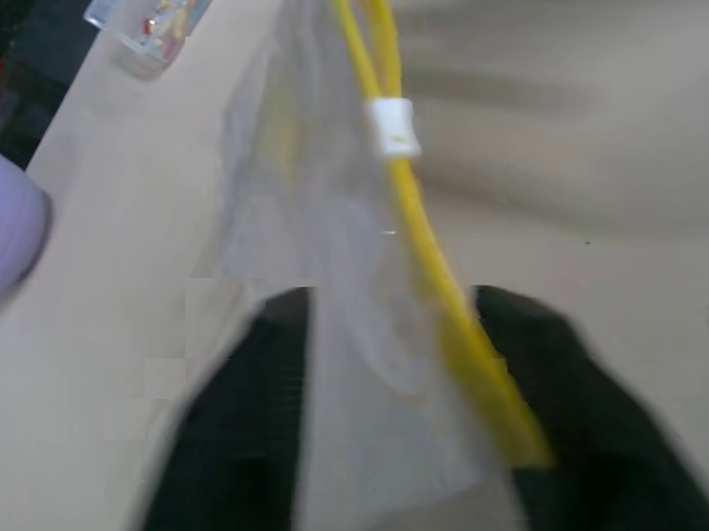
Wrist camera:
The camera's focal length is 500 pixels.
What is the distance between the camera and the surface at (219, 67)? Answer: 33.9 cm
What is the distance between the camera and the surface at (24, 273)? Answer: 42.0 cm
What is the distance between the camera and the surface at (91, 57)? Answer: 50.8 cm
What is the distance between the camera and the surface at (218, 87)? Answer: 33.0 cm
What is the distance between the camera and the surface at (187, 55)? Answer: 37.8 cm
What is the distance between the camera and the surface at (584, 151)? Answer: 17.2 cm
What's the distance to the surface at (547, 155) from the camera position? Answer: 18.0 cm
